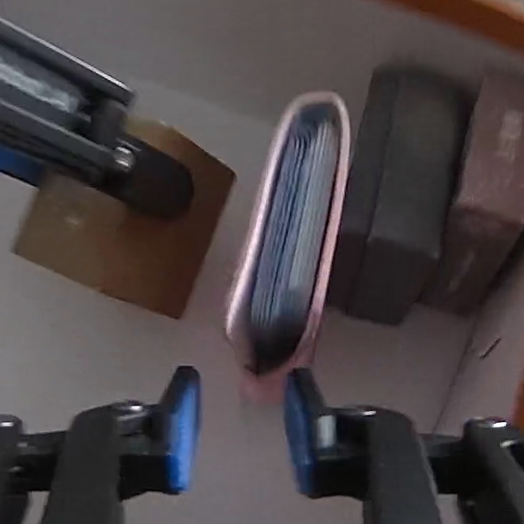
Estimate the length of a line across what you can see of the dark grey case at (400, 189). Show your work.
Real size: about 10.1 cm
Endpoints: (375, 323), (424, 67)
Apparent size = sqrt((424 - 375)^2 + (323 - 67)^2) = 261 px
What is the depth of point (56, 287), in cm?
26.1
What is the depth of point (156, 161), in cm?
16.5
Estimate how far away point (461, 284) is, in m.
0.204
